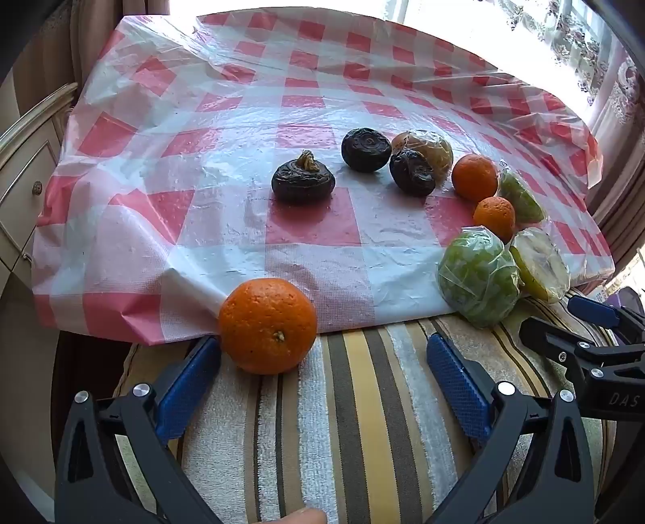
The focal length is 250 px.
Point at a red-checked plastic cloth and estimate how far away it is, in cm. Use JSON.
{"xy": [162, 213], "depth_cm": 14.4}
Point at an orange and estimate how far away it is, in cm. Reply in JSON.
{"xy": [267, 319], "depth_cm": 8.8}
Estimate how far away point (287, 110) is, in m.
0.26
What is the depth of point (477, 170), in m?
0.17
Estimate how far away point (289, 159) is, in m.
0.19
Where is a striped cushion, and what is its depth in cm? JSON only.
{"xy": [357, 433], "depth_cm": 8.4}
